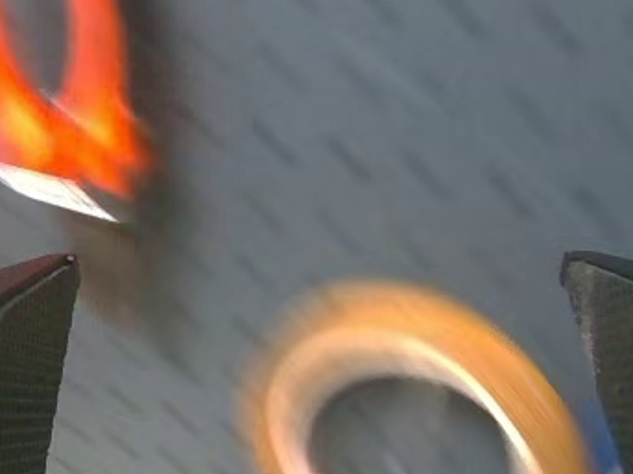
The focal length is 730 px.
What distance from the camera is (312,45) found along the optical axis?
0.202m

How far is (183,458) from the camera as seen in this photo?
288 millimetres

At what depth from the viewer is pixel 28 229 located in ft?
0.835

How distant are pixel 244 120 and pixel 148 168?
3.7cm

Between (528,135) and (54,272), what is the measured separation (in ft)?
0.479

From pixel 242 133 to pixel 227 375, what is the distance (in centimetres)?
9.3

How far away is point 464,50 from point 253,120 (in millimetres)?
63

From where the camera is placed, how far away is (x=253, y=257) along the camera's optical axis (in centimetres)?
23.6

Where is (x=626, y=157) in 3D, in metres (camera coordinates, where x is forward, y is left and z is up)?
(0.198, -0.081, 0.021)

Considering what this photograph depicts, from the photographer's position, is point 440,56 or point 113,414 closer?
point 440,56

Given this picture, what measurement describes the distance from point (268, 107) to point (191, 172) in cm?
3.4

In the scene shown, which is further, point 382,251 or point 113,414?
point 113,414

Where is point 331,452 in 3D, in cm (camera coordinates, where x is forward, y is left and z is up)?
(26.3, -0.5, -7.6)

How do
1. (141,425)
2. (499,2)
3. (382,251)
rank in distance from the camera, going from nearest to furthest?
1. (499,2)
2. (382,251)
3. (141,425)

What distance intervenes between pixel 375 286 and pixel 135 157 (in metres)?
0.086

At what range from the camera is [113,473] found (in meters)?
0.303

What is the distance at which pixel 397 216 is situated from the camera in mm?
219

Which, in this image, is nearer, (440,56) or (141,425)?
(440,56)

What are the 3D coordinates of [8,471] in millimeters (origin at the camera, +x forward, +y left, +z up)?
(73, 32, -24)

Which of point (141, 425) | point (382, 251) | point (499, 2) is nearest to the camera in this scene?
point (499, 2)

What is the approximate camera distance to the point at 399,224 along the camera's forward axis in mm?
220

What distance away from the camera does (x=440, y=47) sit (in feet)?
0.640

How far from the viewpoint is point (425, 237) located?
8.66 inches
